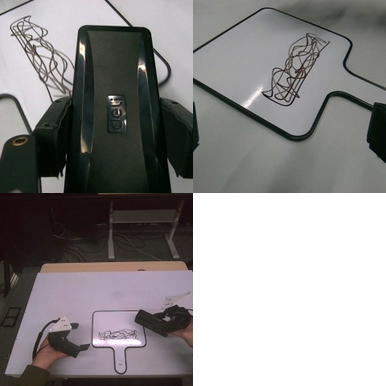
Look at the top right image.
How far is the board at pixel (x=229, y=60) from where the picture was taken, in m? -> 0.198
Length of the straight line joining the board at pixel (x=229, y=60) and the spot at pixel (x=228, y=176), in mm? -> 128
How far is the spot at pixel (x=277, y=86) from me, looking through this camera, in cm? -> 18.8
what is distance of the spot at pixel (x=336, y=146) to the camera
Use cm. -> 16.3
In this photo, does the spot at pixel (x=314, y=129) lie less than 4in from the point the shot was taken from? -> Nope
